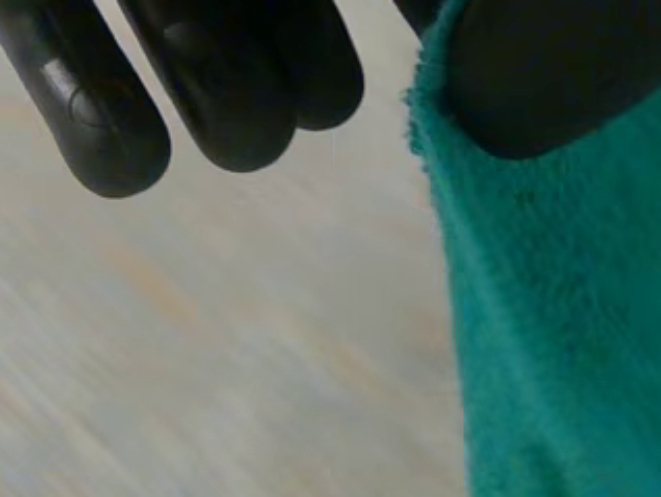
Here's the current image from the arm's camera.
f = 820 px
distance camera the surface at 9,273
approx. 661 mm

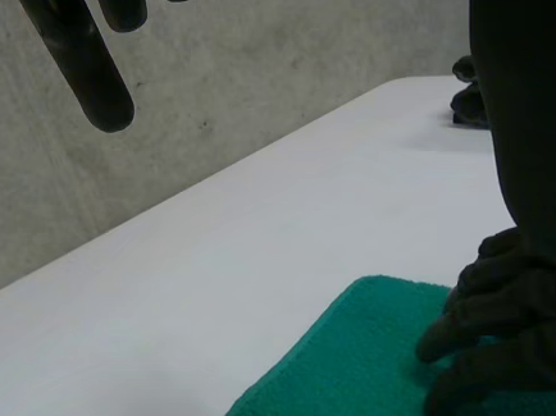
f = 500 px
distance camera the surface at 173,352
approx. 407 mm

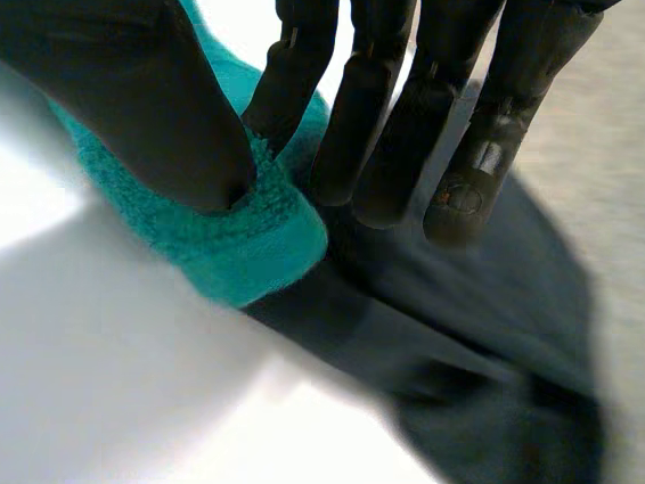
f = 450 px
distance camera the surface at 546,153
approx. 603 mm

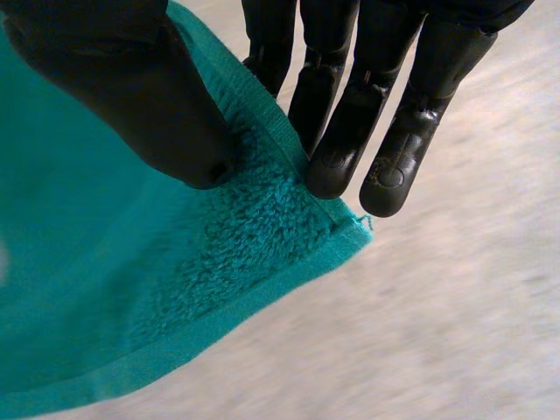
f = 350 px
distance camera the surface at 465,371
approx. 537 mm

